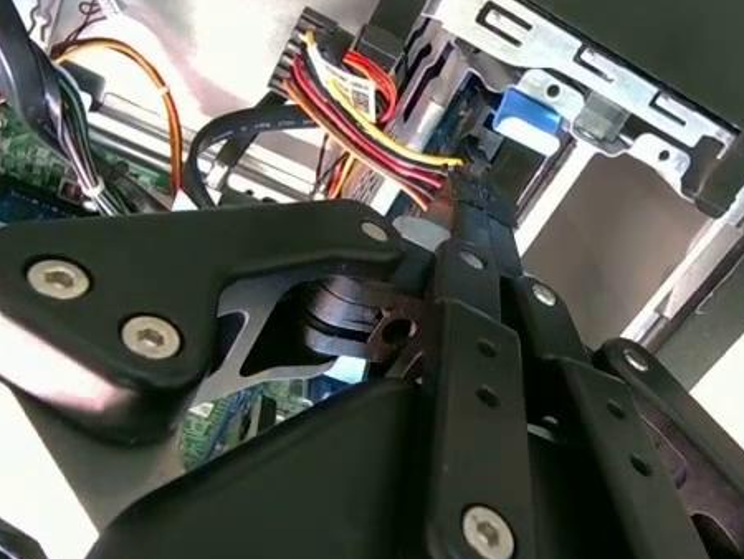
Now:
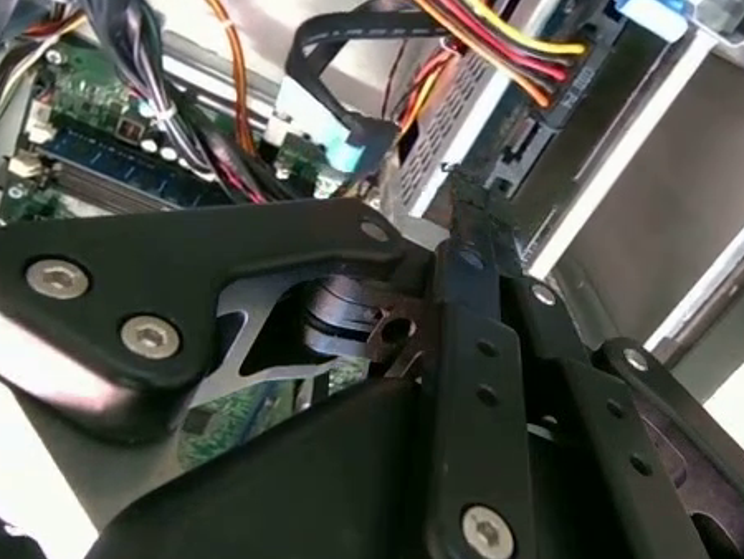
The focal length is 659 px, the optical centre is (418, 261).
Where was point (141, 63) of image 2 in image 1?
[65, 143]
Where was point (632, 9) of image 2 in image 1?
[507, 128]
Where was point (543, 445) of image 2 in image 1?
on the gripper
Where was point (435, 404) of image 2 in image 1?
on the gripper
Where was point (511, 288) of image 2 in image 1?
on the gripper
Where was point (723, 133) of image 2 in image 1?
[636, 206]
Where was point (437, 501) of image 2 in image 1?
on the gripper
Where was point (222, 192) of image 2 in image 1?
hidden
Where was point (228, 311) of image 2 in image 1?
on the gripper
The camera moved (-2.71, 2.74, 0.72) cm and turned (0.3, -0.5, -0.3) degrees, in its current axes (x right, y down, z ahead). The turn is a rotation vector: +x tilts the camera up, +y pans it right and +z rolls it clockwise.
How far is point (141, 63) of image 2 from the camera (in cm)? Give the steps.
Same point in image 1: (65, 143)
Lens distortion: small
With the camera's turn undone = (65, 143) rotated by (-0.3, 0.5, 0.3) degrees = (73, 145)
Shift in y = 145 - 63 = 82 px
Pixels from centre = 145 - 261 = -116 px
Depth = (focal length × move down - pixels from centre × move ahead) / shift = (659 × 2.74 - (-116) × 0.72) / 82 = (1805.66 - (-83.52)) / 82 = 1889.18 / 82 = 23.0 cm
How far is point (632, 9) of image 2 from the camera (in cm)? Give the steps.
Same point in image 1: (507, 128)
Lens distortion: small
With the camera's turn undone = (507, 128) rotated by (-0.3, 0.5, 0.3) degrees = (513, 132)
Shift in y = 132 - 9 = 123 px
Pixels from centre = 132 - 261 = -129 px
Depth = (focal length × move down - pixels from centre × move ahead) / shift = (659 × 2.74 - (-129) × 0.72) / 123 = (1805.66 - (-92.88)) / 123 = 1898.54 / 123 = 15.4 cm
